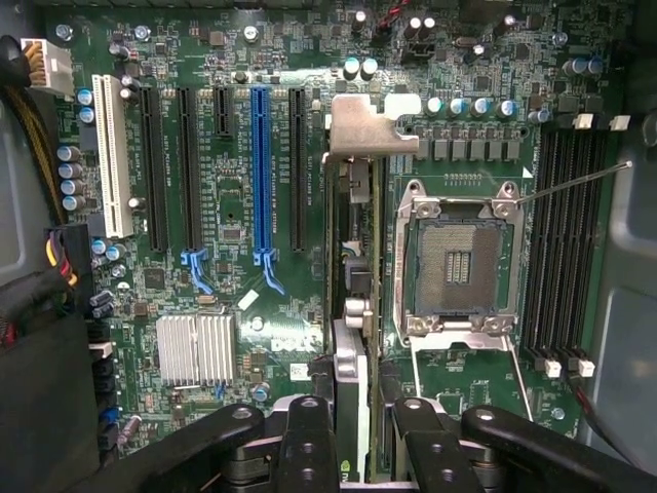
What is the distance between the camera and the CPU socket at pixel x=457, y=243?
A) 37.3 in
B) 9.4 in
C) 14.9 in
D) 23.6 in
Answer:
B
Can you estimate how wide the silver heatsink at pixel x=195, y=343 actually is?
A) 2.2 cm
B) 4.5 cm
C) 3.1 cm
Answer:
B
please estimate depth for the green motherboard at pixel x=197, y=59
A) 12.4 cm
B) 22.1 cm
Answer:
B
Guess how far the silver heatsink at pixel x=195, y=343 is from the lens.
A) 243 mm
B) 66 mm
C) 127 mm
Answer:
A
